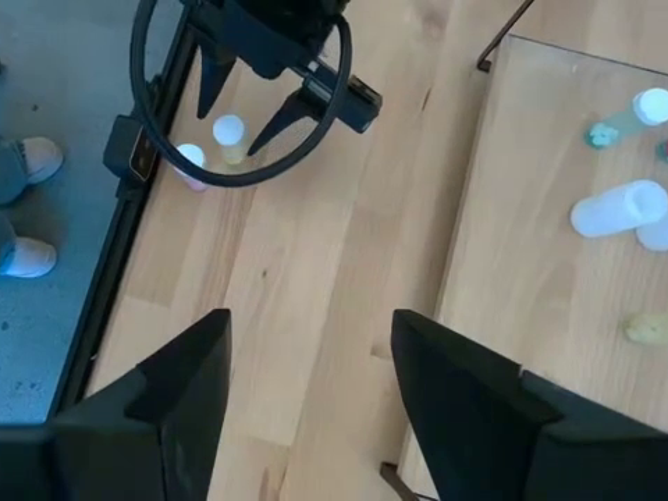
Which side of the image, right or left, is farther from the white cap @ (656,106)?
left

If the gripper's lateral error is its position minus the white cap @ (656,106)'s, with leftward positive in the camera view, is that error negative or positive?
positive

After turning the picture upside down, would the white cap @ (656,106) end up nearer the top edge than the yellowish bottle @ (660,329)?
no

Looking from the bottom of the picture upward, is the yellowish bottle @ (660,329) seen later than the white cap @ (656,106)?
no

